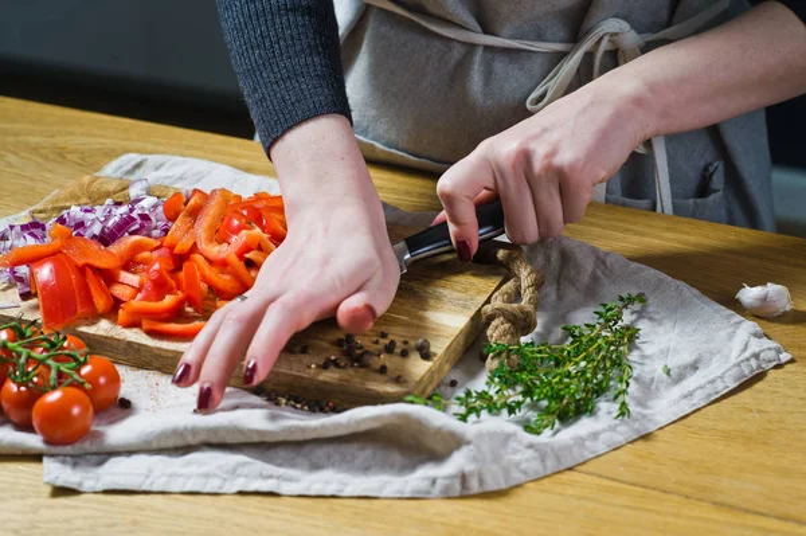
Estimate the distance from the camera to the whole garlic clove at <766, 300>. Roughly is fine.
about 1048 mm
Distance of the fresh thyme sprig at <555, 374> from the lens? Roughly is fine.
about 946 mm
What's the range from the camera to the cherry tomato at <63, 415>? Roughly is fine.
about 888 mm
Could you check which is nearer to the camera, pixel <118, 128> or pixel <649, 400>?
pixel <649, 400>
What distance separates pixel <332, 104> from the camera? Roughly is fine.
about 1091 mm
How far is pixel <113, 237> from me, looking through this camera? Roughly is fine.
about 1085 mm
